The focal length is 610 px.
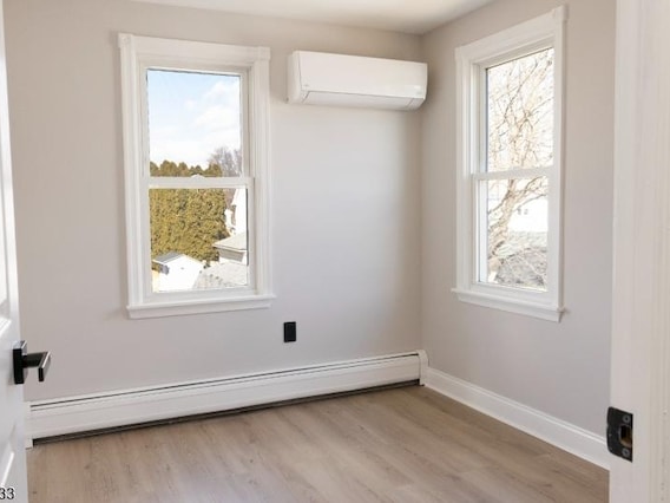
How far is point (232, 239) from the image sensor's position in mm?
3680

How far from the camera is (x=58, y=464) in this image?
2.91m

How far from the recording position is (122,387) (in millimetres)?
3368

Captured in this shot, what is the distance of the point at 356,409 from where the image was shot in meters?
3.67

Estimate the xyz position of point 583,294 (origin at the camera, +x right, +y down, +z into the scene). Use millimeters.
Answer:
(1204, 209, 2955)

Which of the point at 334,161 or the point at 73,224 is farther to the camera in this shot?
the point at 334,161

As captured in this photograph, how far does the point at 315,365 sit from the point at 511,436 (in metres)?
1.25

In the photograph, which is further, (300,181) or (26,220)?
(300,181)

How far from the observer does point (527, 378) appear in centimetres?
331

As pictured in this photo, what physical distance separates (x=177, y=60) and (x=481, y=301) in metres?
2.23

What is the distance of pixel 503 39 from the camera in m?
3.34

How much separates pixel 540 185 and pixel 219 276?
1.91m

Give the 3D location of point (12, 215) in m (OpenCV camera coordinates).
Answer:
(-0.66, -0.07, 1.24)

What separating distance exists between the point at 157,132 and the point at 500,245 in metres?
2.09

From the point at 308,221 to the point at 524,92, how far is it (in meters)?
1.46

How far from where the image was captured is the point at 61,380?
10.6 feet

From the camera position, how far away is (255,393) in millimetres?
3669

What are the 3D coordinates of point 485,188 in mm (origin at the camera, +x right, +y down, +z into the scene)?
(898, -377, 3634)

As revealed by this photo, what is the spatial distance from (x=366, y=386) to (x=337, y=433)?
2.37 ft

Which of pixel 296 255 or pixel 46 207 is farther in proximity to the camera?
pixel 296 255

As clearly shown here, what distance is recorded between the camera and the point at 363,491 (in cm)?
263
